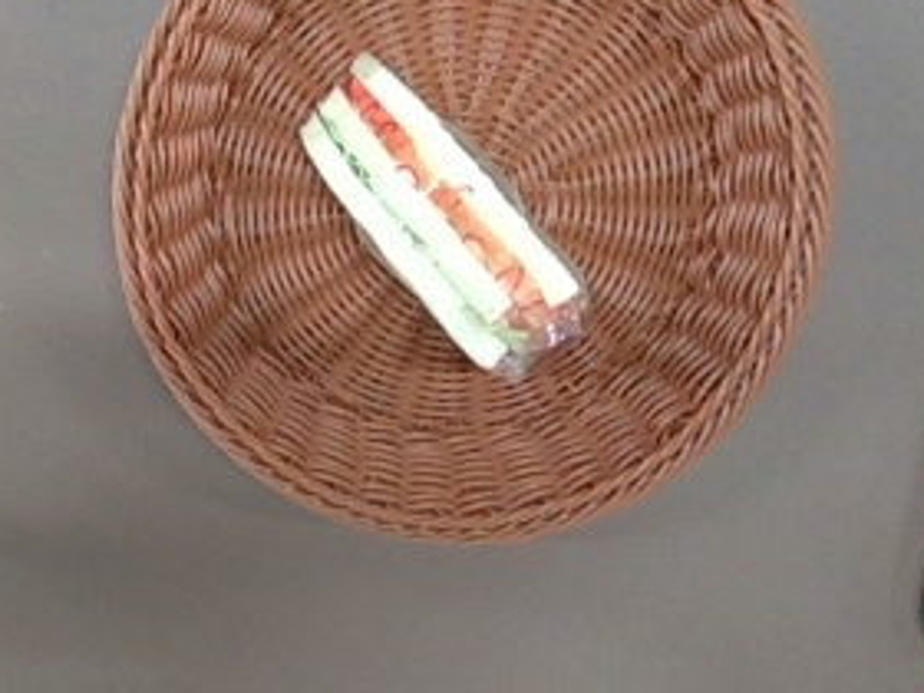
Prompt: Which half of the picture would contain the part of the basket at (x=216, y=295), left or right, after a flip that keeps the left and right edges where they are?
Response: Left

Prompt: Is the basket at (x=216, y=295) neither right of the centre nor in the exact middle of the photo?
Response: Yes

Prompt: Which would need a bigger patch of clear table to be put down, the sandwich or the basket at (x=216, y=295)?
Response: The basket

Prompt: If the robot must push one through a tight opening, which is the riskier choice, the sandwich or the basket at (x=216, y=295)?
Response: The basket

